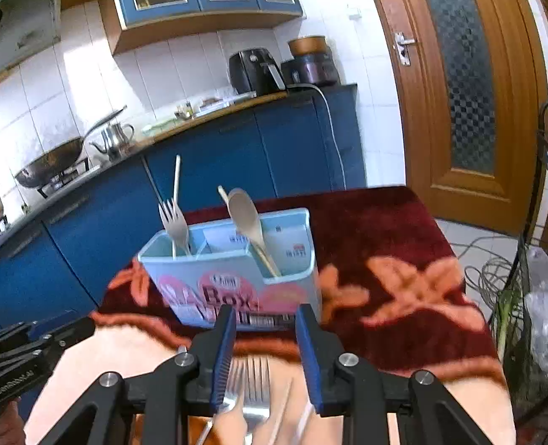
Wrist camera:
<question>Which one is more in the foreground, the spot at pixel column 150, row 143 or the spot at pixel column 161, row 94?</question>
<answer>The spot at pixel column 150, row 143 is nearer.</answer>
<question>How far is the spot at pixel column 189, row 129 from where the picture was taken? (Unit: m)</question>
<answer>The camera is 0.797 m from the spot at pixel column 189, row 129.</answer>
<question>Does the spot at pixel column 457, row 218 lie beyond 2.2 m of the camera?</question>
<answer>No</answer>
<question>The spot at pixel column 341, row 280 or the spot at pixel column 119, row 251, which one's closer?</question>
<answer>I'd say the spot at pixel column 341, row 280.</answer>
